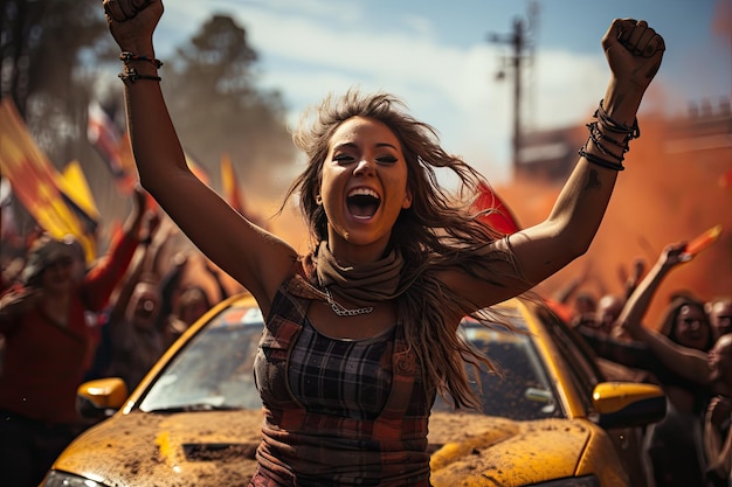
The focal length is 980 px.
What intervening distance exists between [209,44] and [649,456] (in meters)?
15.6

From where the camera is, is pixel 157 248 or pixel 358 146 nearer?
pixel 358 146

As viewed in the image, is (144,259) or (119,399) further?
(144,259)

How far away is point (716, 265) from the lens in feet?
38.9

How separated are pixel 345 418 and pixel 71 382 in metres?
3.48

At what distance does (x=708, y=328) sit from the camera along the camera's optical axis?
19.8 feet

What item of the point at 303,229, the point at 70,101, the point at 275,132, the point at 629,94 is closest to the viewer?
the point at 629,94

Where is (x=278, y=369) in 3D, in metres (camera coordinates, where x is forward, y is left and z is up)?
(2.43, 0.22, -0.31)

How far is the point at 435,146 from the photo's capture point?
9.29ft

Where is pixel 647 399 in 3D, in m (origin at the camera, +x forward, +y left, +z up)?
(3.75, -1.07, -0.60)

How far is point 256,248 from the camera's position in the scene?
261cm

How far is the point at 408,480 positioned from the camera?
2.46 m

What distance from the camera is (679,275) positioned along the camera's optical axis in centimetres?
1223

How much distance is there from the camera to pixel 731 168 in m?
11.5

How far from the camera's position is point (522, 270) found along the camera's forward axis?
2449 mm

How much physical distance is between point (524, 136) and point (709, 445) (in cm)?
1569

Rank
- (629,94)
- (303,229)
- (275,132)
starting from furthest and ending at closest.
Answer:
(275,132) > (303,229) > (629,94)

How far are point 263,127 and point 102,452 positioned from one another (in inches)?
702

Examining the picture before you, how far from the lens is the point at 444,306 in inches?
99.7

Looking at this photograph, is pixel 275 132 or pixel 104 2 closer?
pixel 104 2

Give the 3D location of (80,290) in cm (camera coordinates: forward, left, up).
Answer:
(585, 170, -28)

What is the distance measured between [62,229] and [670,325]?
8.24 meters

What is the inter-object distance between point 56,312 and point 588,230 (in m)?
3.88
